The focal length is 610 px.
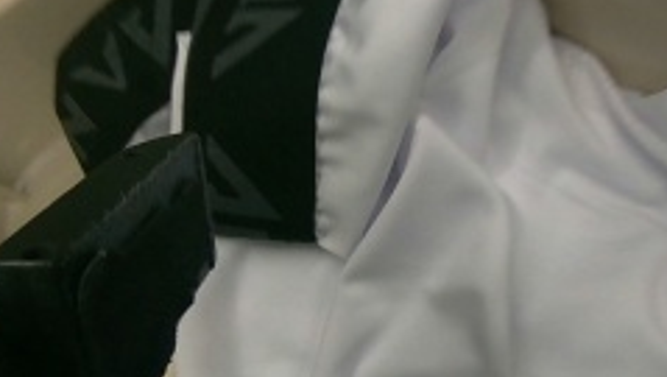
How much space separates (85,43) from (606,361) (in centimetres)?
16.8

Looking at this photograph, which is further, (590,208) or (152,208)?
(590,208)

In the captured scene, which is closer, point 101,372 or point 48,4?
point 101,372

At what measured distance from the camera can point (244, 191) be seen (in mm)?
153

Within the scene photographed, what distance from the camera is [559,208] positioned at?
160 mm

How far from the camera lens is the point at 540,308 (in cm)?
15.0

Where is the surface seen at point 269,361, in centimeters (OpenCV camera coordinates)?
(-1.6, 4.6, 16.4)

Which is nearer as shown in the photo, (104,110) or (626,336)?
(626,336)

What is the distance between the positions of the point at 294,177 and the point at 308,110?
0.65 inches

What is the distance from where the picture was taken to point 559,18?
17.3 centimetres

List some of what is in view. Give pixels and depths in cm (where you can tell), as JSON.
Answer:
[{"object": "white garment", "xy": [495, 314]}, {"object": "black lettered waistband", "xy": [255, 32], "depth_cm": 15.2}]

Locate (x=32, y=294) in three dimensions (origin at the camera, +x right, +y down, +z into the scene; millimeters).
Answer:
(-31, 11, 68)

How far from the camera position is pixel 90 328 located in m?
0.070

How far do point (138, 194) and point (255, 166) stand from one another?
0.070 meters

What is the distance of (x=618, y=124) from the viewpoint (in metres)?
0.161

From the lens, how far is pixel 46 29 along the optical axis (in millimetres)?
184

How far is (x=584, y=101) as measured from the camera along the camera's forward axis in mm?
166

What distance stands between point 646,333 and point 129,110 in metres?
0.151
